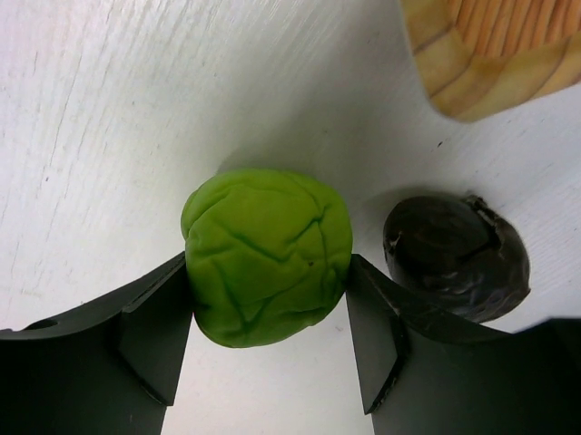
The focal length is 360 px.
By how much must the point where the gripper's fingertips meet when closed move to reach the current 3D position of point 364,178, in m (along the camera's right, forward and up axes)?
(0.042, 0.010, 0.036)

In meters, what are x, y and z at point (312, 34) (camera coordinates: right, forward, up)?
(0.010, 0.124, 0.065)

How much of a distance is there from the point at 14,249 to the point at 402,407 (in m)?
0.21

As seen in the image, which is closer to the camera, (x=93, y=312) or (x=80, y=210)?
(x=93, y=312)

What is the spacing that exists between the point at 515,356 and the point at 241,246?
0.275 feet

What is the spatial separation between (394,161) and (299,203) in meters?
0.06

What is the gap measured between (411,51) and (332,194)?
64mm

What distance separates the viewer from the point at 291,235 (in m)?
0.12

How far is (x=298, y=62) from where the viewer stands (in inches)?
5.11

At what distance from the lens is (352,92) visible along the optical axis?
5.36 inches

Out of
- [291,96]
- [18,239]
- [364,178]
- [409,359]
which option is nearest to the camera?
[409,359]

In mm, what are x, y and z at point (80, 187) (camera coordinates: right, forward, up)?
(-94, 164, 16)

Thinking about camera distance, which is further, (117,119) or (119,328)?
(117,119)

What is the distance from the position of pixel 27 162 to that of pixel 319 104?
0.425 feet

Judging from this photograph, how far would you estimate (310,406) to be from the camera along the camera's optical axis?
0.30 m

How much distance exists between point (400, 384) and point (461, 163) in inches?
4.71

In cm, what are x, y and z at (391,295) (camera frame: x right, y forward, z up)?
(2.9, 9.6, -2.0)

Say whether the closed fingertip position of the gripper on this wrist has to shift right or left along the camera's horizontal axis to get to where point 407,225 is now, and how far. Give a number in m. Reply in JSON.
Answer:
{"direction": "right", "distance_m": 0.056}

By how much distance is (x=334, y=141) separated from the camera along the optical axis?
14.9 centimetres

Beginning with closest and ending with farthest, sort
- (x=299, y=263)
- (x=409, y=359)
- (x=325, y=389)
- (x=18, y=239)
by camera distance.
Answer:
(x=409, y=359)
(x=299, y=263)
(x=18, y=239)
(x=325, y=389)

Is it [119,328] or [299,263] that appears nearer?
[119,328]

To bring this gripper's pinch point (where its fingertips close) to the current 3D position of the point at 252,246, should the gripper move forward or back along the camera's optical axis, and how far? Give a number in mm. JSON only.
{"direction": "back", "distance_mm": 35}

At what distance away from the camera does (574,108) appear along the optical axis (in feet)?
0.46

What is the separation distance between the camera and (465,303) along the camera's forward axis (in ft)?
0.45

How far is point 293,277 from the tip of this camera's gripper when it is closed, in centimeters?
3.4

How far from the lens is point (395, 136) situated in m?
0.15

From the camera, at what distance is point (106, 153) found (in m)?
0.15
